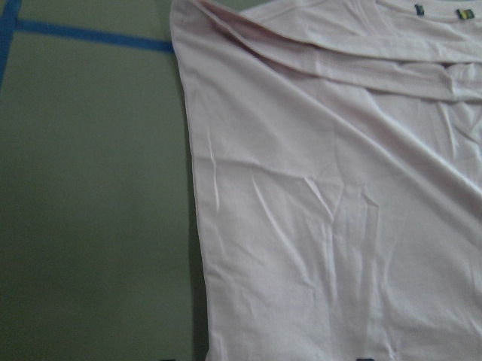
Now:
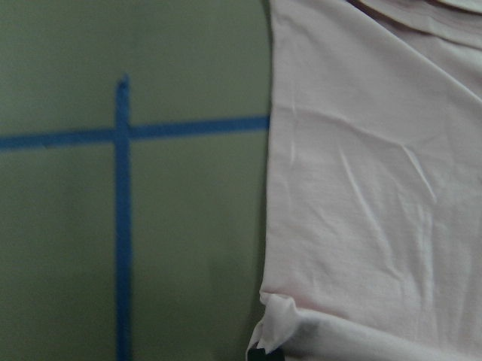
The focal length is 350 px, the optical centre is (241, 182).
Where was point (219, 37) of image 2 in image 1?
out of view
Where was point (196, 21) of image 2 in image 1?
out of view
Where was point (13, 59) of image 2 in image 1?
out of view
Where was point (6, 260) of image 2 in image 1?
out of view
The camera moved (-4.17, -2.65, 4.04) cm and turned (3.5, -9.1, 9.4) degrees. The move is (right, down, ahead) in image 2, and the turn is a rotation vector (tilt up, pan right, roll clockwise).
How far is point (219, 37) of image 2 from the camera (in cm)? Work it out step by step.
In image 1: out of view, so can't triangulate
Estimated depth ≈ 24.6 cm
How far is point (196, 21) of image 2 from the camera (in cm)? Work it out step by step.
In image 1: out of view, so can't triangulate
Estimated depth ≈ 24.9 cm
